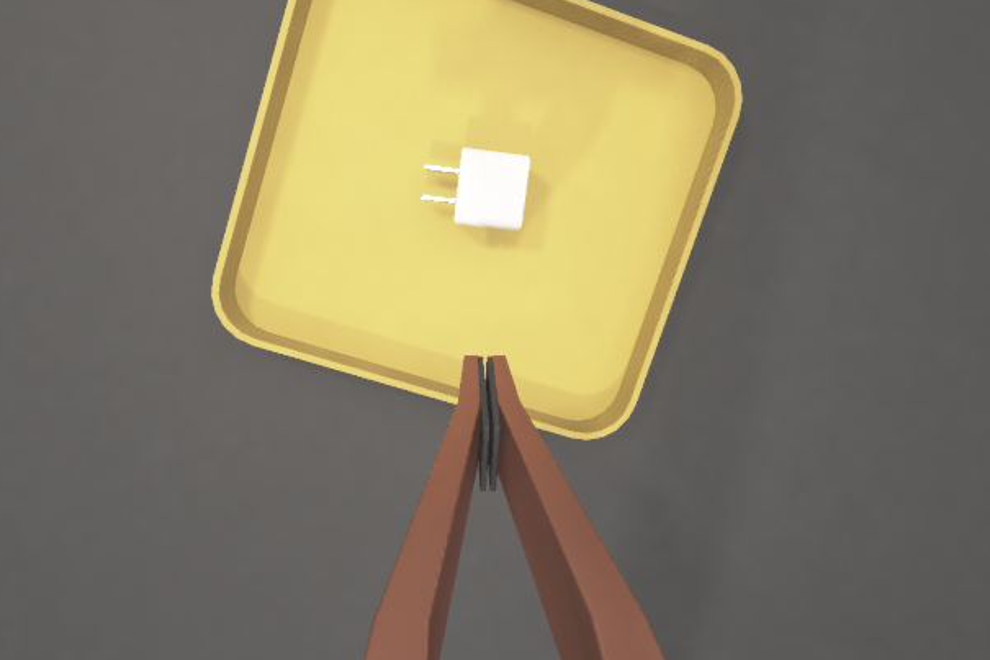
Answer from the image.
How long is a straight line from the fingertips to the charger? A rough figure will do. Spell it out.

eight centimetres

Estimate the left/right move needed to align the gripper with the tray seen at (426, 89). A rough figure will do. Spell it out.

left two centimetres

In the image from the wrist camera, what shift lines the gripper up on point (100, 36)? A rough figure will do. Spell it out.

left sixteen centimetres / up eleven centimetres

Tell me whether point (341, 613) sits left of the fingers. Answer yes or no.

yes

